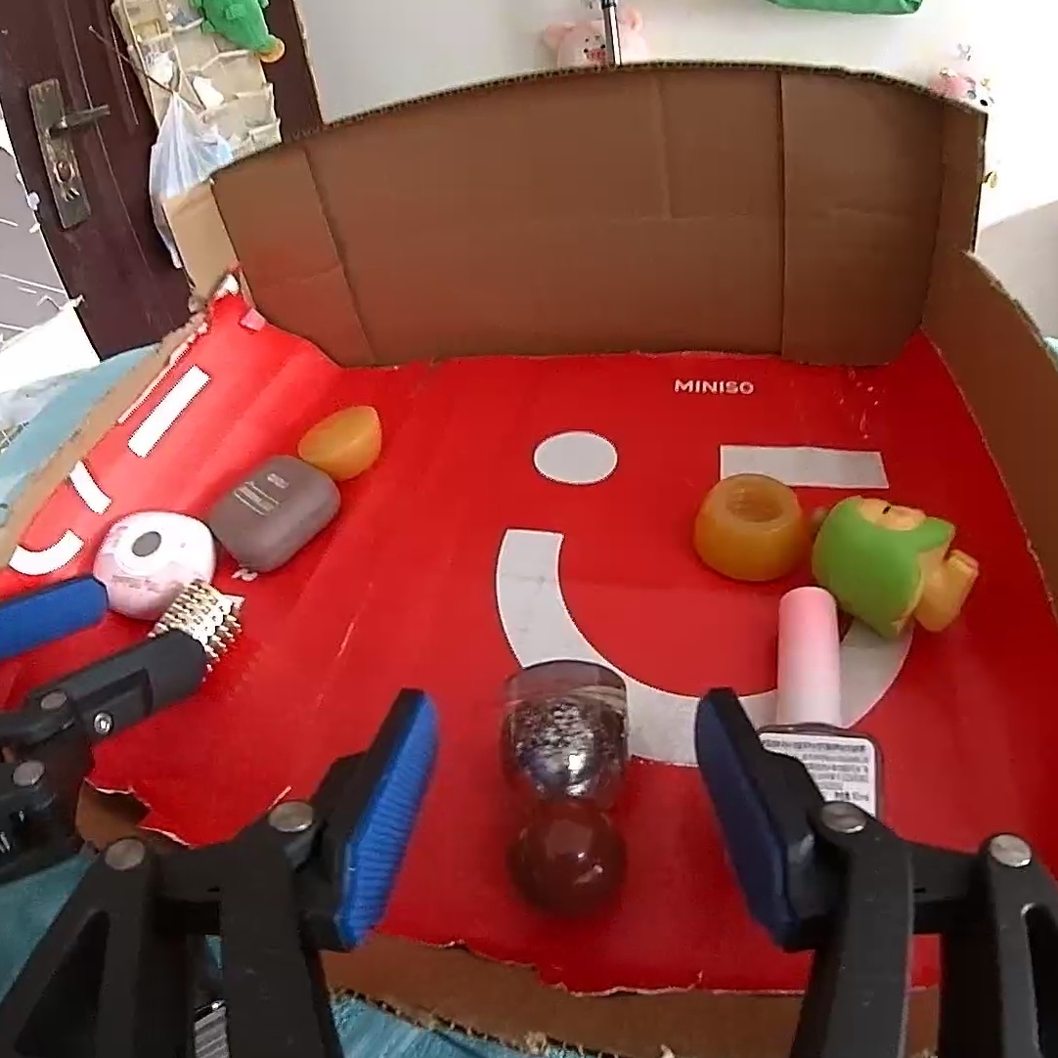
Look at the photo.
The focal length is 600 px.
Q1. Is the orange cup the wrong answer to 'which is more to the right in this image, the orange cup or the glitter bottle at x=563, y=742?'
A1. no

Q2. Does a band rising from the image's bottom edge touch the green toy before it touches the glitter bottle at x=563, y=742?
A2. no

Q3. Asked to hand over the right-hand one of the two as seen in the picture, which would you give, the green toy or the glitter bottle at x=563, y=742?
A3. the green toy

